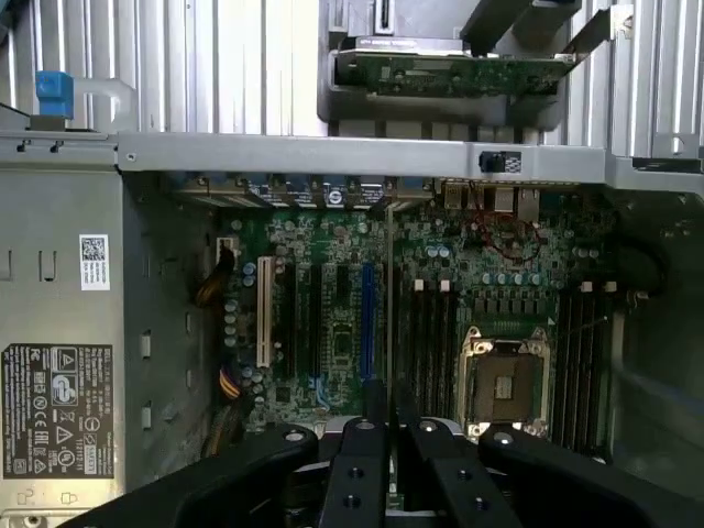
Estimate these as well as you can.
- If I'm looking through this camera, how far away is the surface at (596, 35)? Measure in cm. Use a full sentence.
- Along the camera's viewing axis, the surface at (596, 35) is 25.6 cm out.
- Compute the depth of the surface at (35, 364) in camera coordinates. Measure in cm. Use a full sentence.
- From the lens, the surface at (35, 364) is about 19.8 cm away.
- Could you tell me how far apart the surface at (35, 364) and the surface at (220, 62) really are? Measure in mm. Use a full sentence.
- The 3D distance between the surface at (35, 364) and the surface at (220, 62) comes to 269 mm.
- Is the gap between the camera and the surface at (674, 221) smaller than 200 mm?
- no
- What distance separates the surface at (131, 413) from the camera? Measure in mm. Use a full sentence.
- Seen from the camera, the surface at (131, 413) lies at a depth of 212 mm.
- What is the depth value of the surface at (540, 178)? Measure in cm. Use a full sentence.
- Seen from the camera, the surface at (540, 178) lies at a depth of 20.1 cm.
